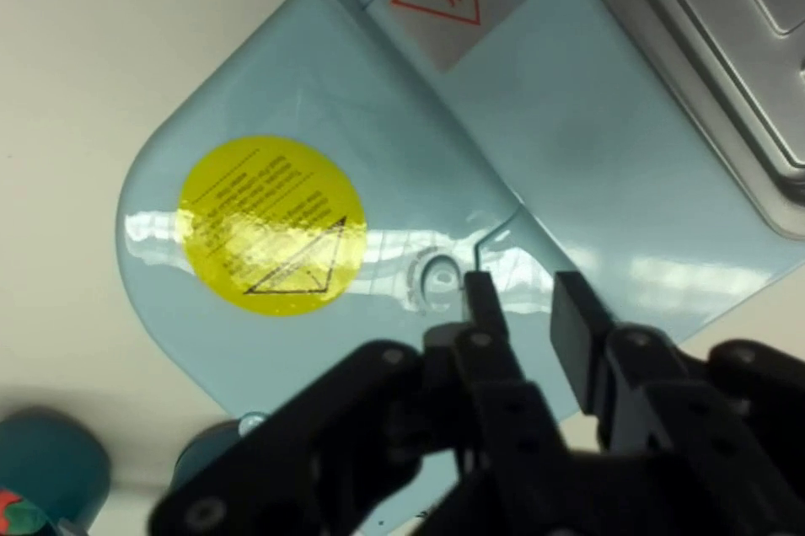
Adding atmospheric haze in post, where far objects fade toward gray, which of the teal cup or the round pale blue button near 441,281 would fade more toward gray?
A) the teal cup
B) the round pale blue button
A) the teal cup
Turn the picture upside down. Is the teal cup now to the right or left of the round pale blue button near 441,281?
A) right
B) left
A) right
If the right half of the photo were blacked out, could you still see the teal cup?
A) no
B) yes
B) yes
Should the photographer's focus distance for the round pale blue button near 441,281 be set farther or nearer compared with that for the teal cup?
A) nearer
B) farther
A) nearer
